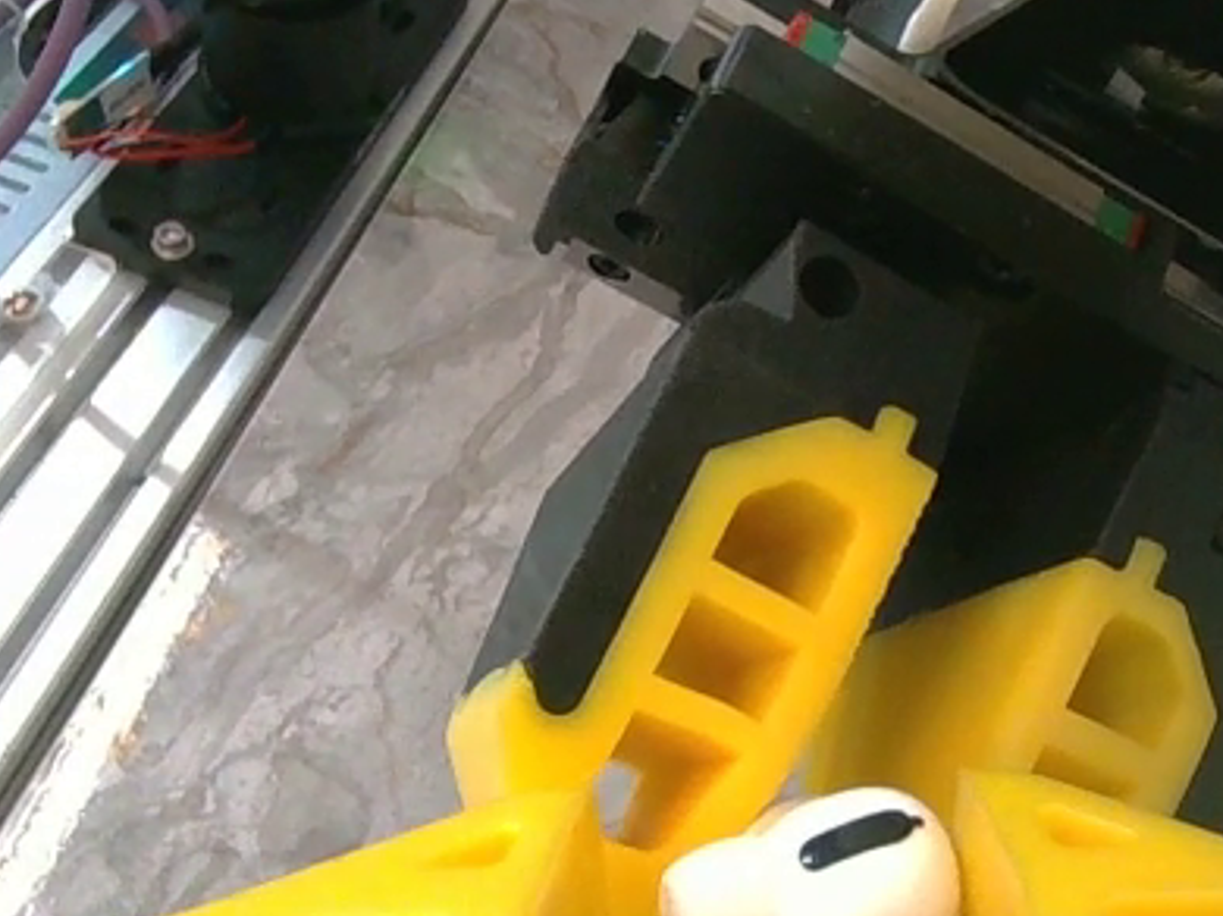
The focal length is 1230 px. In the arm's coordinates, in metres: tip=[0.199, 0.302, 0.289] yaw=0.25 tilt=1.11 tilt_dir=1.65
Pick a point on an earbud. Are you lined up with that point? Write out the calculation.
Earbud: at (810, 898)
Where the gripper would land if lowered vertically: (781, 837)
Gap right in the picture ≈ 0.001 m
Gap up in the picture ≈ -0.005 m
Picture right, in the arm's axes = (cos(yaw), sin(yaw)) = (cos(0.25), sin(0.25)) = (0.969, 0.247)
Picture up, in the arm's axes = (-sin(yaw), cos(yaw)) = (-0.247, 0.969)
Move = gap right × picture right + gap up × picture up = 0.001 × (0.969, 0.247) + (-0.005) × (-0.247, 0.969) = (0.002, -0.005) m
New position = tip + move = (0.199, 0.302) + (0.002, -0.005) = (0.201, 0.297) m
Length of the move = √(0.002² + (-0.005)²) = 0.005 m
Lined up (within 0.02 m)? 0.005 < 0.02, so yes
